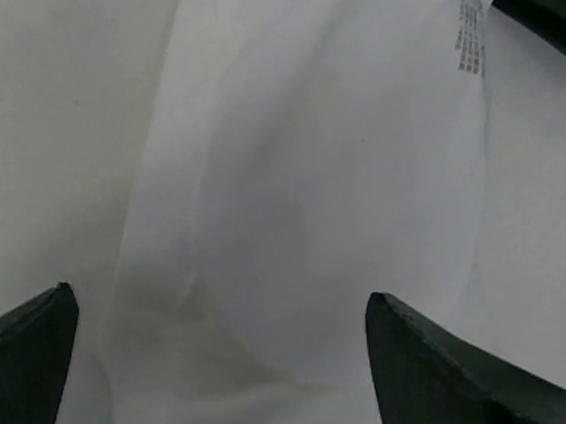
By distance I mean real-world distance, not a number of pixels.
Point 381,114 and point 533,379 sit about 18 centimeters from each other.
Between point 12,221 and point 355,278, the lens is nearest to point 12,221.
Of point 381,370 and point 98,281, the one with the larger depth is point 98,281.
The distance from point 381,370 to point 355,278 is 11 centimeters.
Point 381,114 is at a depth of 26 centimeters.
